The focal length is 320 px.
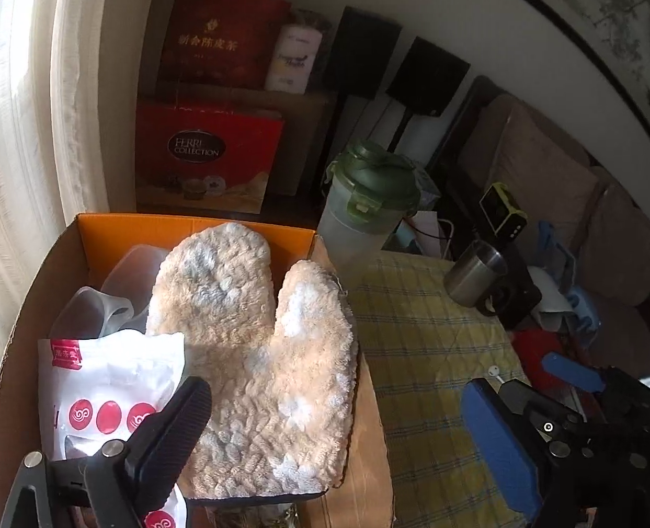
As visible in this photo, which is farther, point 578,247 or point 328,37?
point 578,247

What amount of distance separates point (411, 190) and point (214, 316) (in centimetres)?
18.4

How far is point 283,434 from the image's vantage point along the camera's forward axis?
0.20 m

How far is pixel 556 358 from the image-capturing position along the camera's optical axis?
0.19 m

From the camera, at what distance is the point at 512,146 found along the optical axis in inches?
33.86

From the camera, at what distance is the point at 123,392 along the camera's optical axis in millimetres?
163

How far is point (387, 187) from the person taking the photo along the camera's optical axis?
0.24 metres

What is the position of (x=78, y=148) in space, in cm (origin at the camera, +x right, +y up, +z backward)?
(-27.5, 13.6, -26.6)

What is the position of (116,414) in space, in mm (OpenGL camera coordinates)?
(-129, -88, -151)

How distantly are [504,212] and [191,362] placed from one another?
72.2 centimetres

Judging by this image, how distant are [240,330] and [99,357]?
0.11 meters

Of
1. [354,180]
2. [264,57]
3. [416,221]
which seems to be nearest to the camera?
[354,180]

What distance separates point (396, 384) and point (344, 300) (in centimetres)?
15.6

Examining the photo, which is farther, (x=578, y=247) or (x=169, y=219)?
(x=578, y=247)

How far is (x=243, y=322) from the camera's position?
22.9 cm

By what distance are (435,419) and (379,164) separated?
0.845 feet

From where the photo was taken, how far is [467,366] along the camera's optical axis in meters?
0.36

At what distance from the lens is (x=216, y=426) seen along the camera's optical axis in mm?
178

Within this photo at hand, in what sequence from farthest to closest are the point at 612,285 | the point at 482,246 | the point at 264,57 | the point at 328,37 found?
the point at 612,285 → the point at 328,37 → the point at 264,57 → the point at 482,246

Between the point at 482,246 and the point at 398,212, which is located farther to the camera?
the point at 482,246

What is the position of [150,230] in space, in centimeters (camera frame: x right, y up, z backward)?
(-15.5, 3.2, -25.8)

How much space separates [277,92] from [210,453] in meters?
0.68

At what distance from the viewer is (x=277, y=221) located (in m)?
0.73
